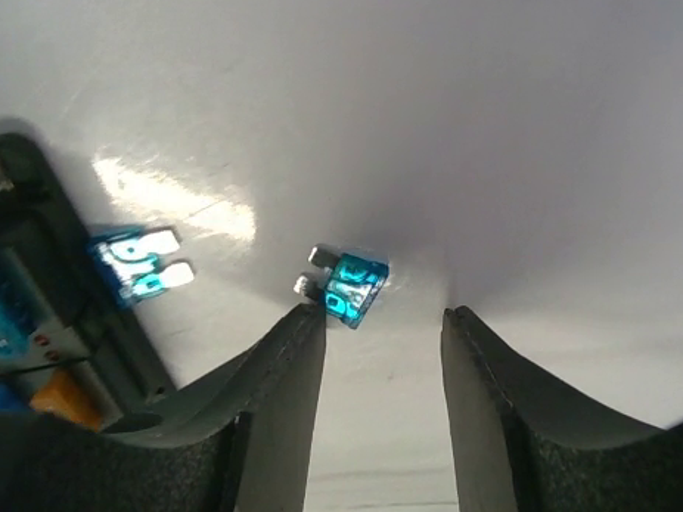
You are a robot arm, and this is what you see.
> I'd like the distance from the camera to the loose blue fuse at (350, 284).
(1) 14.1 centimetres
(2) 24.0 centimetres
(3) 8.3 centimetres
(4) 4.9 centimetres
1
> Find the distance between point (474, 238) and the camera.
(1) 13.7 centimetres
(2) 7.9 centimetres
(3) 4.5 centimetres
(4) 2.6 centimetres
1
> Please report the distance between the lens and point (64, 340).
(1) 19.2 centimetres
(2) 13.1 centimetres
2
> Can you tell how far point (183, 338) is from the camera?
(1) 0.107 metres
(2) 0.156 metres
2
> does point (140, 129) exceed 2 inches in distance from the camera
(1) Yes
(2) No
1
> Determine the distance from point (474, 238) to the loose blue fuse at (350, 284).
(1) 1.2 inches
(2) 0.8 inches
1
